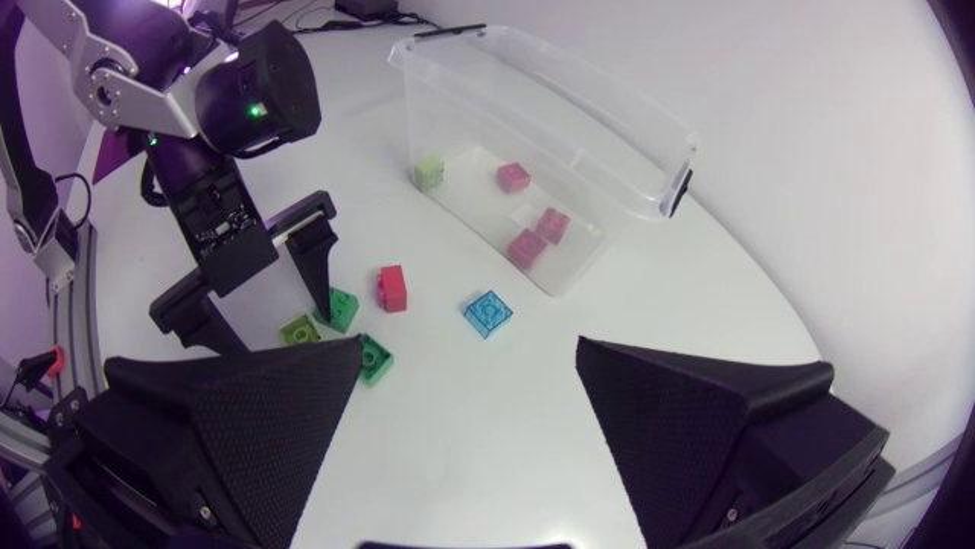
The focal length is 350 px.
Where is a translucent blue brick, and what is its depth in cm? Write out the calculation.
Pixel: (489, 313)
Endpoints: (474, 325), (501, 301)
Apparent size = √((501 − 474)² + (325 − 301)²) = 36 px
Physical size ≈ 3.4 cm
Depth = focal length × physical size ÷ apparent size = 350 × 3.4 ÷ 36 = 33.1 cm
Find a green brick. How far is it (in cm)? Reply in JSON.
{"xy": [377, 357], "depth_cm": 27.4}
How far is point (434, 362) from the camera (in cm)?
29.7
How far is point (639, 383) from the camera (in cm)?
6.8
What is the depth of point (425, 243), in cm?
37.2
